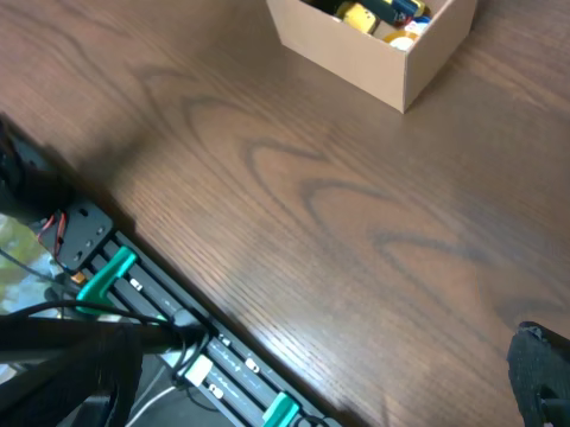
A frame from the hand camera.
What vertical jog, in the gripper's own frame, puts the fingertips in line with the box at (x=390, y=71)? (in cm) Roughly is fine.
4 cm up

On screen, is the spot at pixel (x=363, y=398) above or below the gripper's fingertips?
Below

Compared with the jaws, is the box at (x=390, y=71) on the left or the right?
Right

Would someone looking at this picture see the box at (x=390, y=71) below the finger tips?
No

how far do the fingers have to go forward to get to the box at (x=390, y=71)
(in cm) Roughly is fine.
34 cm

